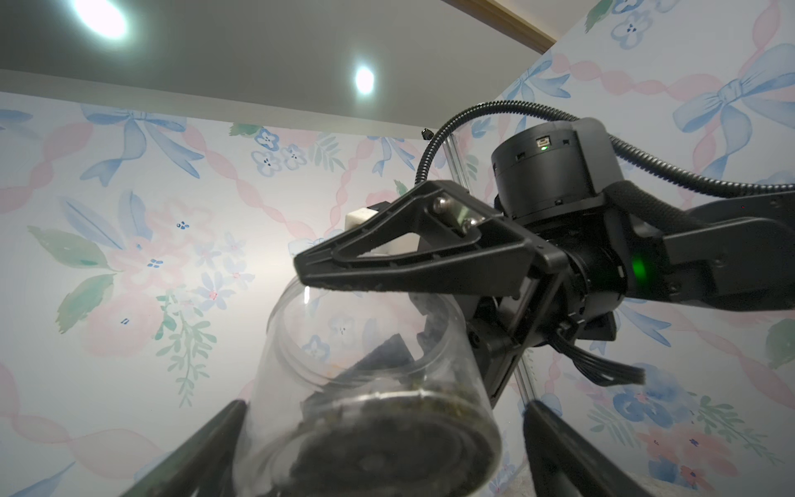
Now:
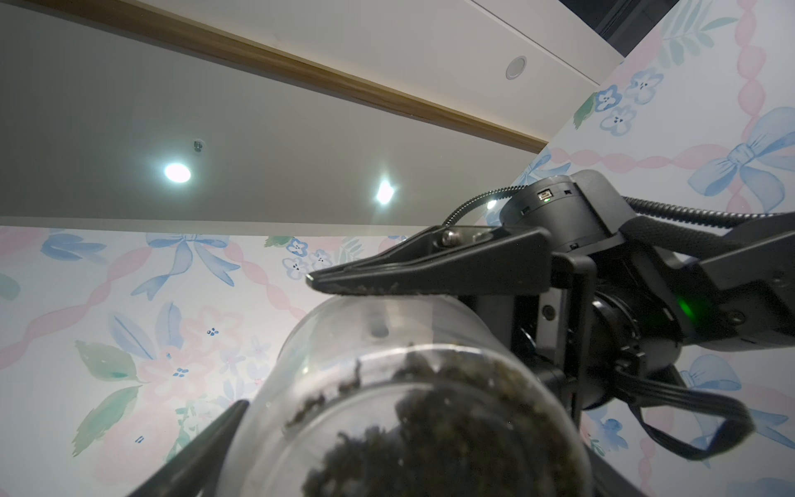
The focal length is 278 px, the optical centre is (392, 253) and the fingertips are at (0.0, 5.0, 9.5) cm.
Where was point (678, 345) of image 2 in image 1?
[620, 297]
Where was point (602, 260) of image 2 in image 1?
[579, 215]
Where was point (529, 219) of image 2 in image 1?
[522, 166]
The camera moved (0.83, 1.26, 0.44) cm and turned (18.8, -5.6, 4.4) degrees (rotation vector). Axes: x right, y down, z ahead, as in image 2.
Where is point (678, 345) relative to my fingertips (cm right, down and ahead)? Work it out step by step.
Same point in image 1: (620, 297)
Lens distortion: small, but non-square pixels can throw off triangulation
Estimated depth ≈ 14.7 cm
Right of the camera ≈ 15.2 cm
Down from the camera ≈ 4.5 cm
Offset = (right, down, depth) − fingertips = (15.2, 4.5, 14.7) − (0.0, 5.0, 9.5) = (15.2, -0.5, 5.2) cm
Between the fingers? no
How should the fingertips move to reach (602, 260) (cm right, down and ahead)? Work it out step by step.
Same point in image 1: (579, 215)
Lens distortion: small, but non-square pixels can throw off triangulation
Estimated depth ≈ 16.7 cm
Right of the camera = (x − centre x) × depth ÷ focal length = (602 − 392) × 16.7 ÷ 278 = 12.6 cm
Down from the camera = (y − centre y) × depth ÷ focal length = (260 − 253) × 16.7 ÷ 278 = 0.4 cm
Offset = (right, down, depth) − fingertips = (12.6, 0.4, 16.7) − (0.0, 5.0, 9.5) = (12.6, -4.6, 7.2) cm
Between the fingers? no
